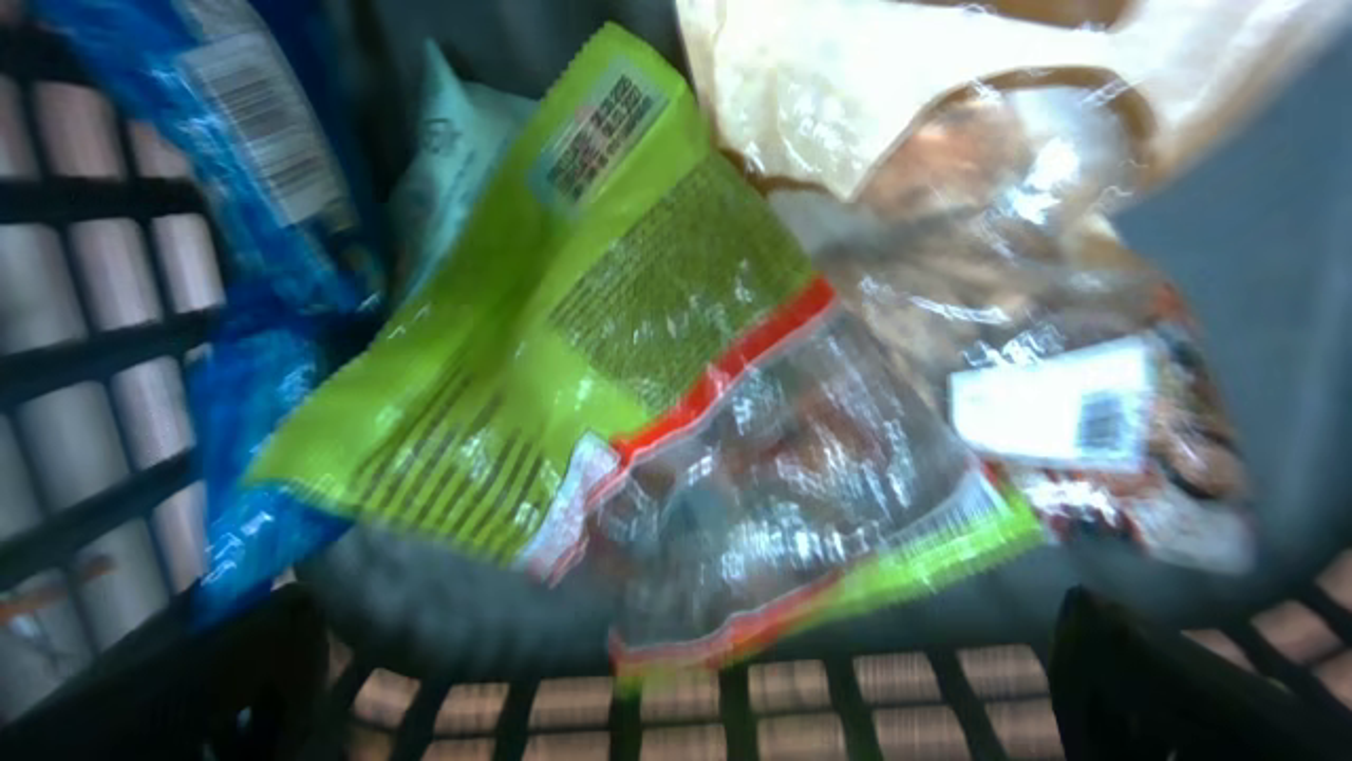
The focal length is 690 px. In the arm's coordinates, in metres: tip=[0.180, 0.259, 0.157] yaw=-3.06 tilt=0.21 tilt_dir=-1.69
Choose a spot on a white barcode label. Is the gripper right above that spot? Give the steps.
White barcode label: at (241, 77)
Where the gripper would land: (657, 375)
Offset right in the picture: about -0.101 m
Offset up in the picture: about 0.086 m
Picture right, in the arm's axes = (cos(yaw), sin(yaw)) = (cos(-3.06), sin(-3.06)) = (-0.997, -0.082)
Picture up, in the arm's axes = (-sin(yaw), cos(yaw)) = (0.082, -0.997)
Move = offset right * picture right + offset up * picture up = -0.101 * (-0.997, -0.082) + 0.086 * (0.082, -0.997) = (0.108, -0.077) m
Goal = tip + move = (0.180, 0.259) + (0.108, -0.077) = (0.288, 0.182) m
Distance to move = sqrt(0.108^2 + (-0.077)^2) = 0.133 m
Lined up (within 0.02 m)? 0.133 >= 0.02, so no
